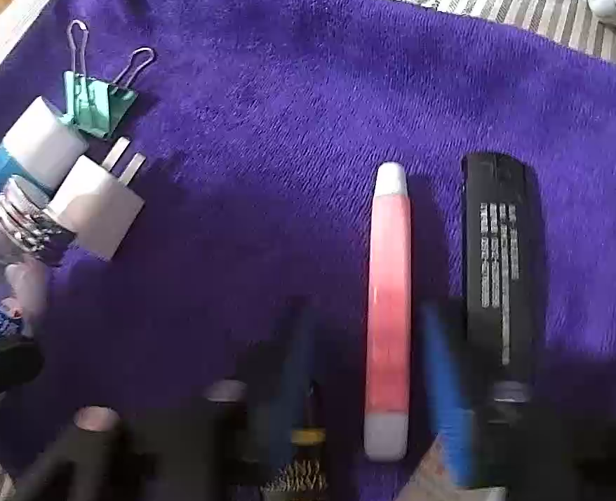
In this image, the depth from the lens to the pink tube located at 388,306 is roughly 11.7 cm.
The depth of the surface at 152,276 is 15.5 cm.
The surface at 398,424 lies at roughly 10.7 cm from the camera.
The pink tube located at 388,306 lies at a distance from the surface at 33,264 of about 10.9 cm.
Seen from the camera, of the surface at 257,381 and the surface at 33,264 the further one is the surface at 33,264.
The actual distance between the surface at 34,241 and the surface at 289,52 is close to 11.9 cm.
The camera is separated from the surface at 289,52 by 16.2 cm.
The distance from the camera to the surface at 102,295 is 15.9 cm.
